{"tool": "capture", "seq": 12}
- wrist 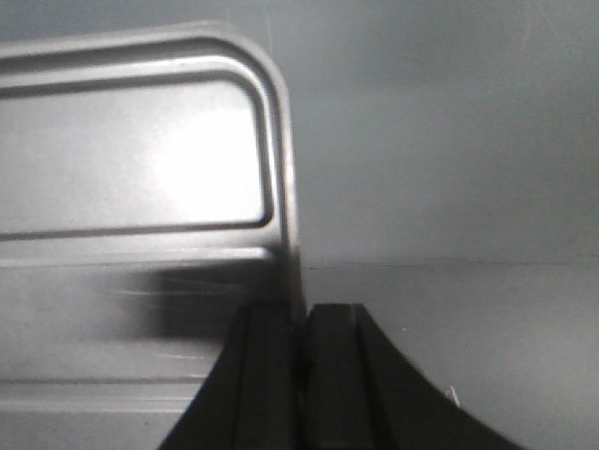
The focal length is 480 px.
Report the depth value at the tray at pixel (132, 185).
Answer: 127 millimetres.
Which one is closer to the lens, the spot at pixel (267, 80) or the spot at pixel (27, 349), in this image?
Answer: The spot at pixel (267, 80).
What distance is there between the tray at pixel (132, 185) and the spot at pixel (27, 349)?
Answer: 60 millimetres.
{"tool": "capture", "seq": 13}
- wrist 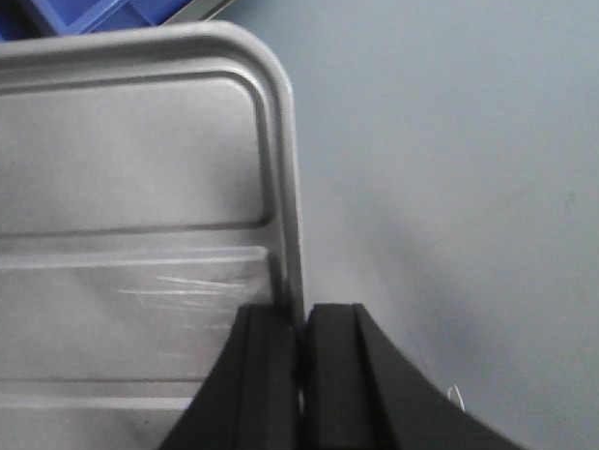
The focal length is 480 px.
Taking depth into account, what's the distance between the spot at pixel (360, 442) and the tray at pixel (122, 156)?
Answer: 74 millimetres.
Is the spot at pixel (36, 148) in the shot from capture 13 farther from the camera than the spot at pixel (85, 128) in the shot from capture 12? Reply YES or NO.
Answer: NO.
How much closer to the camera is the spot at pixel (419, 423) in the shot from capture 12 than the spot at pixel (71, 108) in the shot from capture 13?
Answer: 26 millimetres.
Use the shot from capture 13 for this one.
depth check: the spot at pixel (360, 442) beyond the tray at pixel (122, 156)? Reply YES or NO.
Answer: NO.
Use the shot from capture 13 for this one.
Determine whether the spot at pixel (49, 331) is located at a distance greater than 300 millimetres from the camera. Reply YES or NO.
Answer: NO.
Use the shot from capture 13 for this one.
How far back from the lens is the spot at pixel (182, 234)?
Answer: 112 millimetres.
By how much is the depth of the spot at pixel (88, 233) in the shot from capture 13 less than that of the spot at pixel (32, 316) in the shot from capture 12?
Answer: 24 millimetres.
